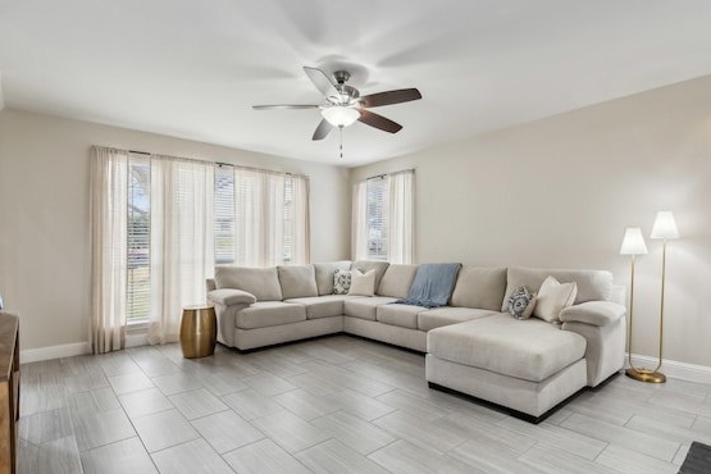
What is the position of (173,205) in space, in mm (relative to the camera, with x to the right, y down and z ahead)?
(-2288, -389, 4962)

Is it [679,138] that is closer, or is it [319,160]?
[679,138]

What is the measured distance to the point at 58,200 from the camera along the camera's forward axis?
431 centimetres

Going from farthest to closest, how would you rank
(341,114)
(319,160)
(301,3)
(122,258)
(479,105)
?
(319,160) → (122,258) → (479,105) → (341,114) → (301,3)

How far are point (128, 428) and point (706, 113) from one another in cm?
505

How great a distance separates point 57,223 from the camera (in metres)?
4.30

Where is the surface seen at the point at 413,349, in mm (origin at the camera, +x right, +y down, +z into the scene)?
(652, 1260, 4180)

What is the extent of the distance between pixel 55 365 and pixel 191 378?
5.19 ft

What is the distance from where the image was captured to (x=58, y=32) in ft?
8.73

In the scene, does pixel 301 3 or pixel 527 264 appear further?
pixel 527 264

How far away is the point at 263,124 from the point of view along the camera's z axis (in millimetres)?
4493

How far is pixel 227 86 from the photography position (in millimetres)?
3450

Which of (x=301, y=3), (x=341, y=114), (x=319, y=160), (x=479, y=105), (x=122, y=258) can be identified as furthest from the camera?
(x=319, y=160)

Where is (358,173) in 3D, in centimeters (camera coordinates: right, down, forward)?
(6, -112, 679)

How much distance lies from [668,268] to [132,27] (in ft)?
15.0

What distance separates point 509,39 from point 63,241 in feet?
15.7

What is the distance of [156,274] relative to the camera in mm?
4834

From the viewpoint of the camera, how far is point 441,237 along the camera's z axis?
17.4ft

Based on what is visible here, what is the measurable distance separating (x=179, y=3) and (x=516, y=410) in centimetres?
333

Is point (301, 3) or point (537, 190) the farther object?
point (537, 190)

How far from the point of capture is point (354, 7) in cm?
228

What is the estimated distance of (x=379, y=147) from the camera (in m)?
5.48

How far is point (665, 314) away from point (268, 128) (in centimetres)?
453
